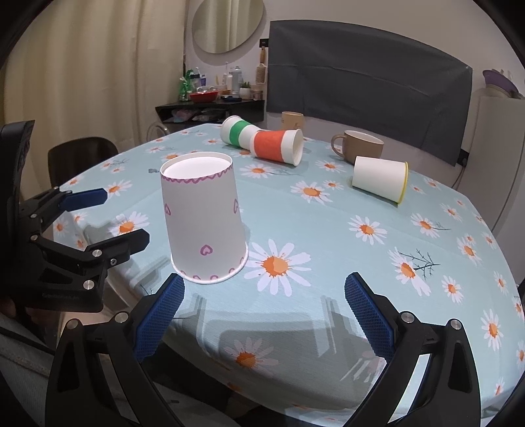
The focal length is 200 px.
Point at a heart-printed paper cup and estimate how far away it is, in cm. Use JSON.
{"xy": [206, 237], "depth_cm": 13.9}
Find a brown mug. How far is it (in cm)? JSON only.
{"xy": [356, 144], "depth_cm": 37.7}
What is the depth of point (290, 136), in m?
0.33
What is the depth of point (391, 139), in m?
0.83
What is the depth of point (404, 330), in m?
0.06
